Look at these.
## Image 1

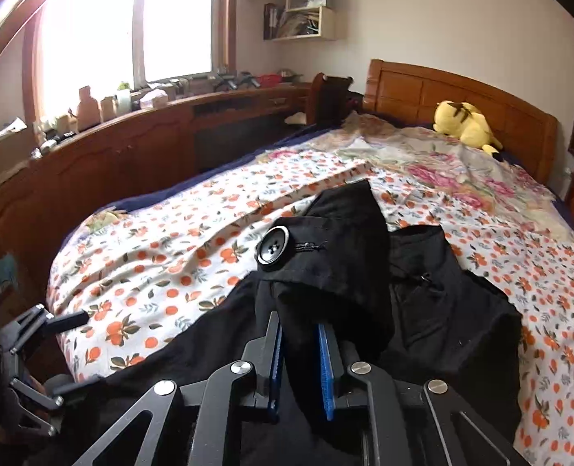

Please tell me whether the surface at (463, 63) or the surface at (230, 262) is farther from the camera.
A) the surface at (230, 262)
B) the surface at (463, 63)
B)
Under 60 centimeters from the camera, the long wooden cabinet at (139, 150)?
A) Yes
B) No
B)
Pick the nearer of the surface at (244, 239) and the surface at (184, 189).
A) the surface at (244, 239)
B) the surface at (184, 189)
A)
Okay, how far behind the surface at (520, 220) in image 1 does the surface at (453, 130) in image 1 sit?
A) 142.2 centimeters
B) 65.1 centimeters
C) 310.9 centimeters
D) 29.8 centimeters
B)
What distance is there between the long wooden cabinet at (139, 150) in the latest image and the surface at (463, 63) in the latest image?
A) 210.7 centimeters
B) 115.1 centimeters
A)
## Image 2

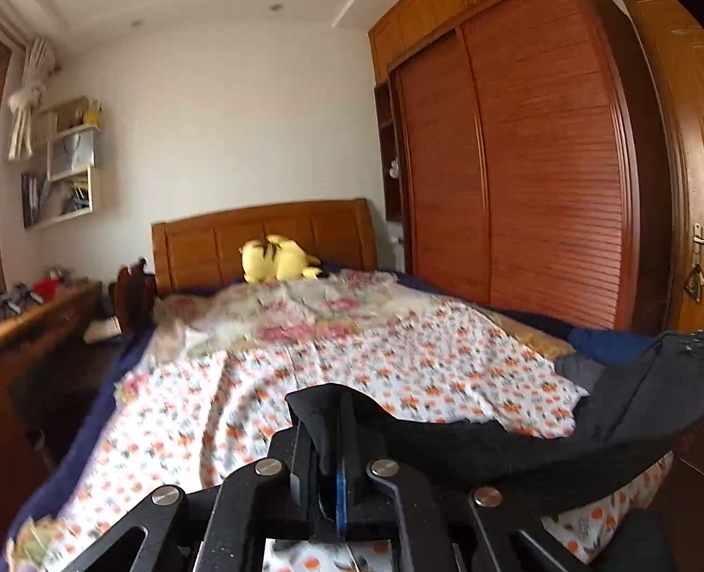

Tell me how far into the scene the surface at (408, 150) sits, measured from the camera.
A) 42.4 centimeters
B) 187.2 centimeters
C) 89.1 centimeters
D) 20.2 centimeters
B)
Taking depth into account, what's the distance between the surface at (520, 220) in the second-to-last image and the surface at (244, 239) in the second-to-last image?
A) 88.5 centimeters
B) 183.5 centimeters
A)
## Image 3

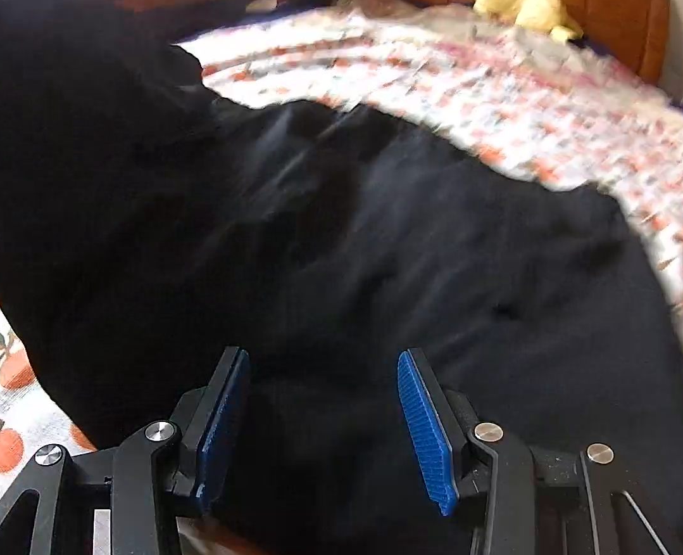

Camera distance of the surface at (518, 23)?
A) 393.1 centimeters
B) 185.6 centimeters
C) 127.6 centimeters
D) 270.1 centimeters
C)
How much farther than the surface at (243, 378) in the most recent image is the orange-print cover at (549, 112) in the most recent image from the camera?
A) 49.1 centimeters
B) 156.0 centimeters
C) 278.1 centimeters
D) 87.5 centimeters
A)
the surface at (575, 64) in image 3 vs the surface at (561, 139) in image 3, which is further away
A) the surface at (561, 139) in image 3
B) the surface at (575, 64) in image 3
B)
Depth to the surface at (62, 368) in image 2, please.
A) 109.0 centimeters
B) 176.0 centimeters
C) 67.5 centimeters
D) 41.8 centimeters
A)
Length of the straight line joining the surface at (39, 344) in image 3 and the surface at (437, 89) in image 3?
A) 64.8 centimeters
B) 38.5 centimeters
A)
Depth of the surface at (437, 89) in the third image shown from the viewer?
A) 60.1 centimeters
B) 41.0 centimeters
A)
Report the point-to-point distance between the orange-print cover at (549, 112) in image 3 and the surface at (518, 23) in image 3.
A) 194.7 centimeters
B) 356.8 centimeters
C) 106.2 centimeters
C)
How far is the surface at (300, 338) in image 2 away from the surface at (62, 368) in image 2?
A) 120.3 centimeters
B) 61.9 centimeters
A)
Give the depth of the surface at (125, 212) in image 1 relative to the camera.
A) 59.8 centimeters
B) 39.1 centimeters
A)
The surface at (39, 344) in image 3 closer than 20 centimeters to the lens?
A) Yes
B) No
A)
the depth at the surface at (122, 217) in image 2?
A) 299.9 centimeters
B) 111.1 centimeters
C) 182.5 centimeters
C)
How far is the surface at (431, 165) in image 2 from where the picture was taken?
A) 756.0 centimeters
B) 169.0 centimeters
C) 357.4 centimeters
B)
